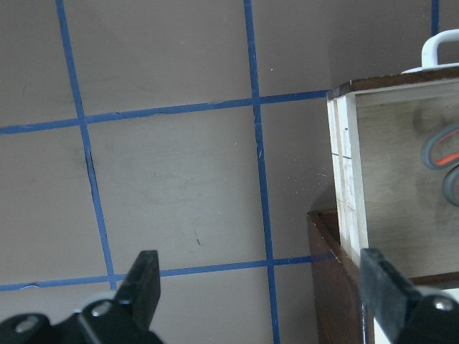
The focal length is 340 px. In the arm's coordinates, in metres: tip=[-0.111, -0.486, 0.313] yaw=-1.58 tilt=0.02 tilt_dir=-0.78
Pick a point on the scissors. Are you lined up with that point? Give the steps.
Scissors: at (426, 159)
Where the gripper would land: (245, 156)
Error right in the picture ~ 0.181 m
Error up in the picture ~ 0.013 m
Picture right, in the arm's axes = (cos(yaw), sin(yaw)) = (cos(-1.58), sin(-1.58)) = (-0.009, -1.000)
Picture up, in the arm's axes = (-sin(yaw), cos(yaw)) = (1.000, -0.009)
Move = error right * picture right + error up * picture up = 0.181 * (-0.009, -1.000) + 0.013 * (1.000, -0.009) = (0.011, -0.181) m
Target = tip + move = (-0.111, -0.486) + (0.011, -0.181) = (-0.100, -0.667) m
Distance to move = sqrt(0.011**2 + (-0.181)**2) = 0.181 m
Lined up (within 0.02 m)? 0.181 >= 0.02, so no
